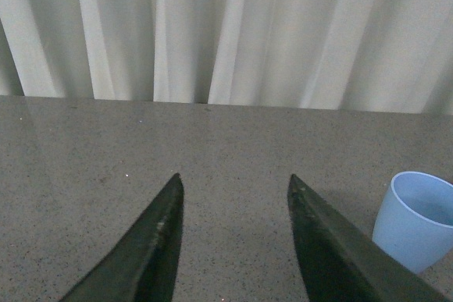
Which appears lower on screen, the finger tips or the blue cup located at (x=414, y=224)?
In the image, the blue cup located at (x=414, y=224) appears lower than the finger tips.
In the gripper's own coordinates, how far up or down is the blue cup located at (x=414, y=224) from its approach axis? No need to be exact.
It's 17 centimetres down in the gripper's frame.
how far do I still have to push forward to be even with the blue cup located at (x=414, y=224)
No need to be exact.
13 centimetres.
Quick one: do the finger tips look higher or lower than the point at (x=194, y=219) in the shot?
In the shot, the finger tips appear higher than the point at (x=194, y=219).
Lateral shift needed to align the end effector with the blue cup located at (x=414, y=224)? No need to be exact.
20 centimetres to the right, approximately.
